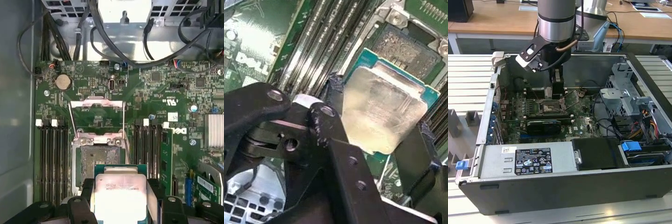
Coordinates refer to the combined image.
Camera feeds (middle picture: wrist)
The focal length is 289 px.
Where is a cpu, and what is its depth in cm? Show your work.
Position in the image: (383, 109)
Endpoints: (344, 85), (412, 128)
Size in the image = sqrt((412 - 344)**2 + (128 - 85)**2) = 80 px
Physical size ~ 4.2 cm
Distance = focal length * physical size / size in the image = 289 * 4.2 / 80 = 15.2 cm
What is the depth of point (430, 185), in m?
0.117
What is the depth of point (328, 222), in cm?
7.1
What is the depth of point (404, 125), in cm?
14.7
